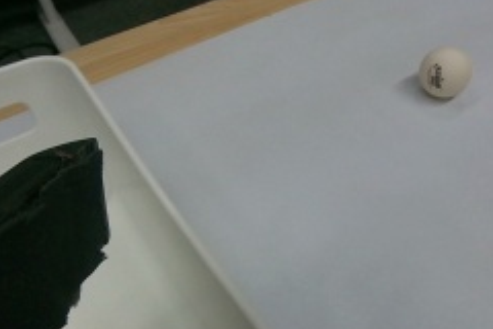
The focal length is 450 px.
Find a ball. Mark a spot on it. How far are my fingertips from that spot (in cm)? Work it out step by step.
Where the fingertips would meet: at (321, 172), depth ~ 11.4 cm
Ball: at (444, 72), depth ~ 33.9 cm
Forward = object depth - fingertip depth = 33.9 - 11.4 = 22.5 cm
Right of the fingertips ~ 11.3 cm
Down from the fingertips ~ -6.1 cm
Distance = sqrt(forward**2 + right**2 + down**2) = sqrt(22.5**2 + 11.3**2 + (-6.1)**2) = 25.9 cm
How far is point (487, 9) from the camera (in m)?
0.47
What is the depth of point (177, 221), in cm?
16.6
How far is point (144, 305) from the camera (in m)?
0.24
